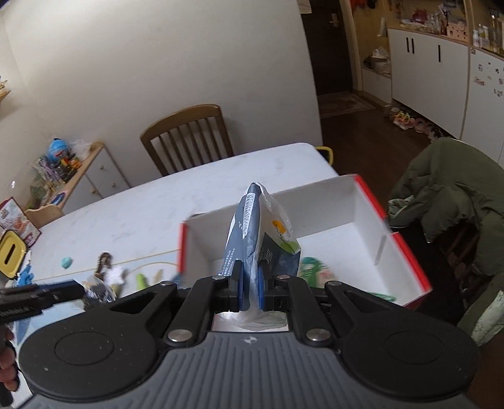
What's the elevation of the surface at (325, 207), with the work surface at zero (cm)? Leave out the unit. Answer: 5.6
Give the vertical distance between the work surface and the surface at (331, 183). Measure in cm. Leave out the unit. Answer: 9.9
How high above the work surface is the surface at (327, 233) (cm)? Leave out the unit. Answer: 0.0
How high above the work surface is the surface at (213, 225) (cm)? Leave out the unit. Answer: 8.3
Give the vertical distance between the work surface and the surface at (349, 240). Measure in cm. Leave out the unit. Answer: 0.0
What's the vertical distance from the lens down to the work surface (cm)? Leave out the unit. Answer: 32.8
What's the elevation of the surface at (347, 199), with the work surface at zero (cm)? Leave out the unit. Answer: 6.0
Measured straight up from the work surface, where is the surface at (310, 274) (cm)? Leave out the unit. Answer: 4.1
